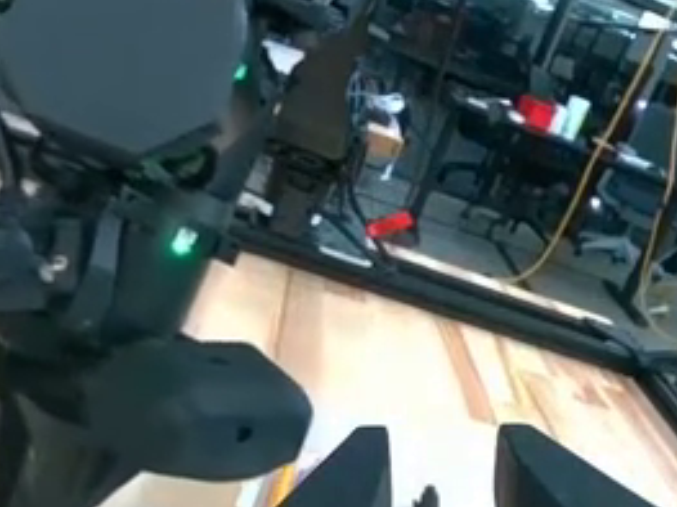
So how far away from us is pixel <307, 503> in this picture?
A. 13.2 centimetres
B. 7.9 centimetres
B. 7.9 centimetres
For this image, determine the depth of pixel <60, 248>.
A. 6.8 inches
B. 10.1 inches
B. 10.1 inches
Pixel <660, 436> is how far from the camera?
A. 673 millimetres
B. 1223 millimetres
A. 673 millimetres
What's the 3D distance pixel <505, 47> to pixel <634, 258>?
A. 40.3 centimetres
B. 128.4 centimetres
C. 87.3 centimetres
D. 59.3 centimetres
B. 128.4 centimetres
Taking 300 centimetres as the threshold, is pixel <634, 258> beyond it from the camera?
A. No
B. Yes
B. Yes
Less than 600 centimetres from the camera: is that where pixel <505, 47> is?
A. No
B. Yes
B. Yes
